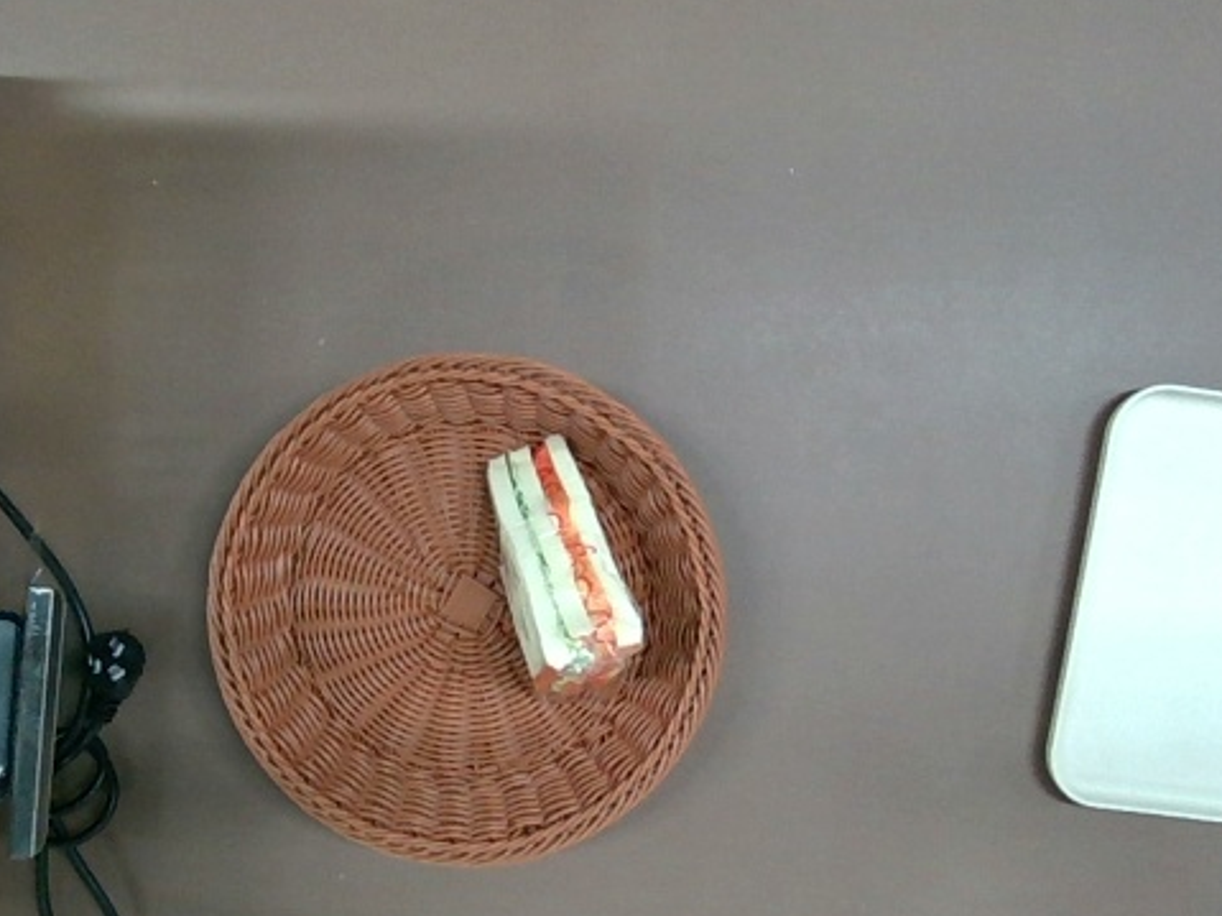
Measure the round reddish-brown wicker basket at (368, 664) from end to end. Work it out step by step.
Real size: about 28.9 cm
Edges: (210, 609), (725, 609)
Apparent size = 725 - 210 = 515 px
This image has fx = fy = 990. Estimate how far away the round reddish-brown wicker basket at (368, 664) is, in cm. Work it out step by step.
Distance from the camera = focal length * real size / apparent size = 990 * 28.9 / 515 = 55.6 cm
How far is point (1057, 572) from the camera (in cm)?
60.8
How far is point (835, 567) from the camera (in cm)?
60.8
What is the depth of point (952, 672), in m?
0.613
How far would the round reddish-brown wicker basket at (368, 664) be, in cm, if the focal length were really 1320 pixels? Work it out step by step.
Distance from the camera = focal length * real size / apparent size = 1320 * 28.9 / 515 = 74.1 cm
